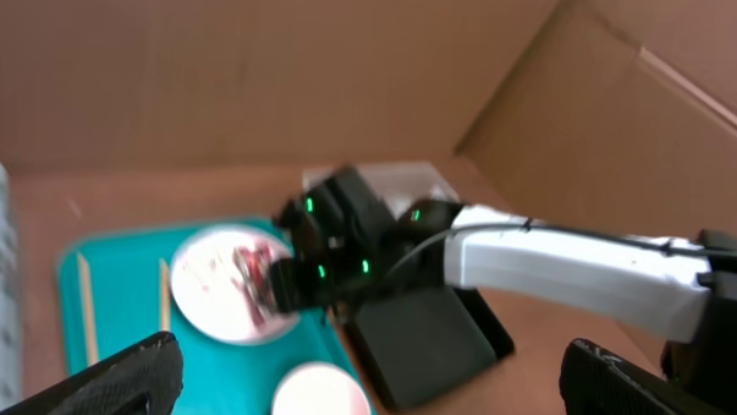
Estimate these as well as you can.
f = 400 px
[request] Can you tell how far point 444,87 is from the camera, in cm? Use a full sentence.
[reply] From the lens, point 444,87 is about 89.3 cm away.
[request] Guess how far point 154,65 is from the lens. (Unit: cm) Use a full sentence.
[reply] The z-distance from the camera to point 154,65 is 54.2 cm.
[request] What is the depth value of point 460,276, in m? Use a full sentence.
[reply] The z-distance from the camera to point 460,276 is 0.340 m.
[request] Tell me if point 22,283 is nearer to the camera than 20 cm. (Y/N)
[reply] N
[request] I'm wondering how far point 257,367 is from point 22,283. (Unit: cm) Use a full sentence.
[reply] The Euclidean distance from point 22,283 to point 257,367 measures 29.0 cm.
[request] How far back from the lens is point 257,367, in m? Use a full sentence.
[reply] Point 257,367 has a depth from the camera of 0.506 m.
